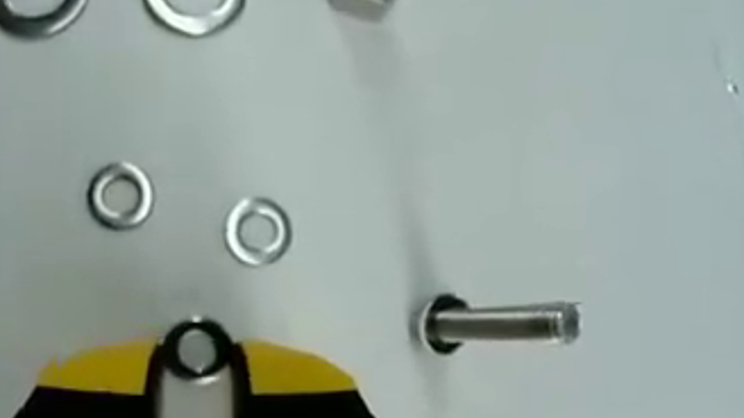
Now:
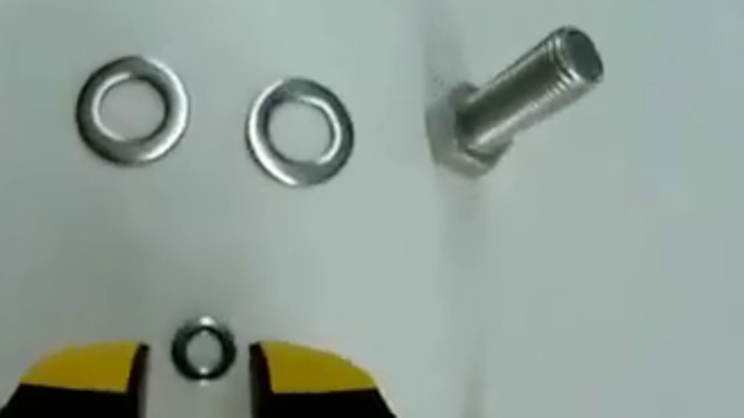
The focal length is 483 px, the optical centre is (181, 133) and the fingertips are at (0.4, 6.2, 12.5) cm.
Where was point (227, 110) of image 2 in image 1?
out of view
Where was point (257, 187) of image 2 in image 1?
[158, 41]
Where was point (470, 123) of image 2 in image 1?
out of view
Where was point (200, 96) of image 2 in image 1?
out of view
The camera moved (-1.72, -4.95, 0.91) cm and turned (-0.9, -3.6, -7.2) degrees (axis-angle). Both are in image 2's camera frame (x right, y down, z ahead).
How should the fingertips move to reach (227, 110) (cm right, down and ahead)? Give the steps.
Same point in image 1: out of view, so can't triangulate
Depth ≈ 15.3 cm
Right of the camera = (x - centre x) × depth / focal length = (227 - 181) × 15.3 / 483 = 1.5 cm
Down from the camera = (y - centre y) × depth / focal length = (110 - 133) × 15.3 / 483 = -0.7 cm
Offset = (right, down, depth) - fingertips = (1.5, -0.7, 15.3) - (0.4, 6.2, 12.5) = (1.1, -6.9, 2.8) cm
Would closing now pinch that exact spot? no
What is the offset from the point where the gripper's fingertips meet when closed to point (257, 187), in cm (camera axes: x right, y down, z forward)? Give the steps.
Same point in image 1: (158, 41)
Lens distortion: small
Corrected for the turn = (158, 41) rotated by (0.9, 3.6, 7.2) degrees = (200, 33)
Shift in y = 33 - 187 = -154 px
Pixels from centre = 33 - 133 = -100 px
Depth = (focal length × move down - pixels from centre × move ahead) / shift = (483 × (-4.95) - (-100) × 0.91) / (-154) = (-2390.85 - (-91)) / (-154) = -2299.85 / (-154) = 14.9 cm
Right of the camera = (x - centre x) × depth / focal length = (257 - 181) × 14.9 / 483 = 2.3 cm
Down from the camera = (y - centre y) × depth / focal length = (187 - 133) × 14.9 / 483 = 1.7 cm
Offset = (right, down, depth) - fingertips = (2.3, 1.7, 14.9) - (0.4, 6.2, 12.5) = (1.9, -4.5, 2.4) cm
Would closing now pinch that exact spot? no
